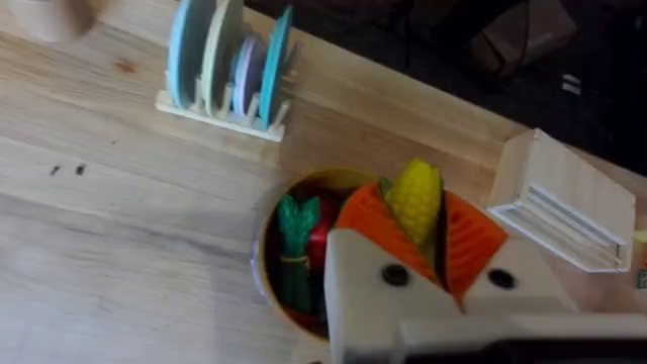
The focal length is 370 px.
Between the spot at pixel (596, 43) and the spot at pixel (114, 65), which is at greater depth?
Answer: The spot at pixel (596, 43)
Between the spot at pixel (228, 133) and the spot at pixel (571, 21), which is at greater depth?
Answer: The spot at pixel (571, 21)
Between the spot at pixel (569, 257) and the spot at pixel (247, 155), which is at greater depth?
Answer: The spot at pixel (569, 257)
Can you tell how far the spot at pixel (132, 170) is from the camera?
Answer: About 34.3cm
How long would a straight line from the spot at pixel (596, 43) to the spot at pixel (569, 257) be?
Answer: About 234.4cm
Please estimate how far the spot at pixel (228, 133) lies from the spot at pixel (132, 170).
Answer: About 9.9cm
